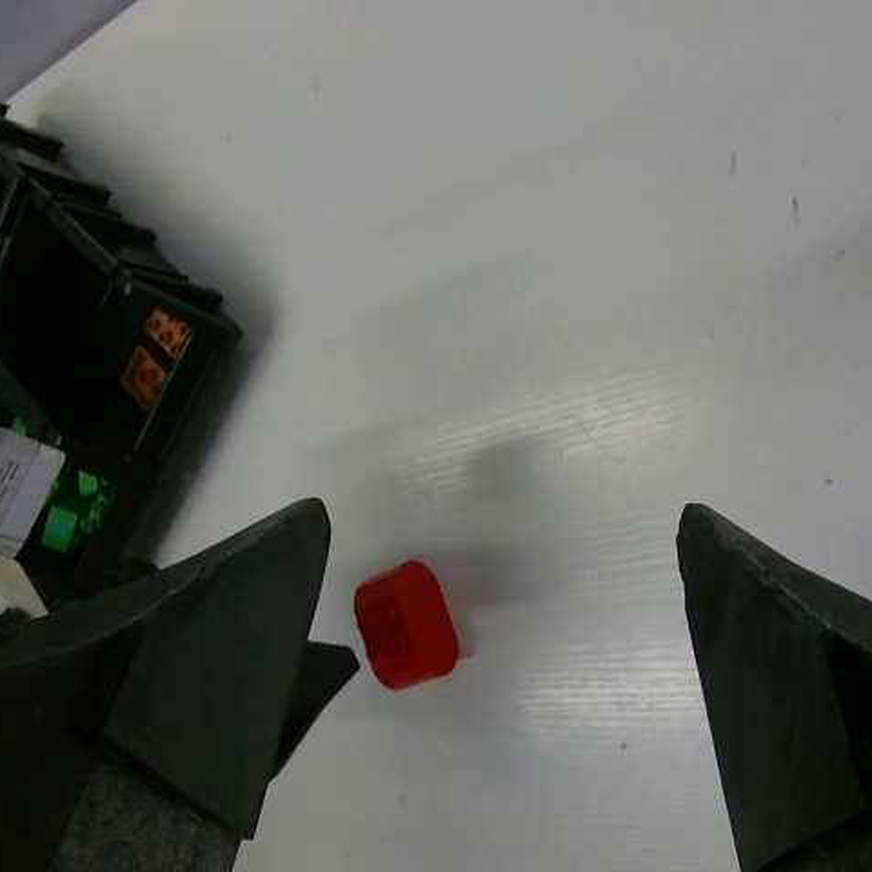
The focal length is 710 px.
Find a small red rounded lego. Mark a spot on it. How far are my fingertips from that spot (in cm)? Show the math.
Where the fingertips would meet: at (499, 520), depth ≈ 14.9 cm
Small red rounded lego: at (398, 607), depth ≈ 36.8 cm
Forward = object depth - fingertip depth = 36.8 - 14.9 = 21.9 cm
Right of the fingertips ≈ -6.0 cm
Down from the fingertips ≈ 7.2 cm
Total distance = sqrt(forward^2 + right^2 + down^2) = sqrt(21.9^2 + (-6.0)^2 + 7.2^2) = 23.8 cm
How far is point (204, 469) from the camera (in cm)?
49.1
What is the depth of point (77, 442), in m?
0.440
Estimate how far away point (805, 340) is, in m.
0.316
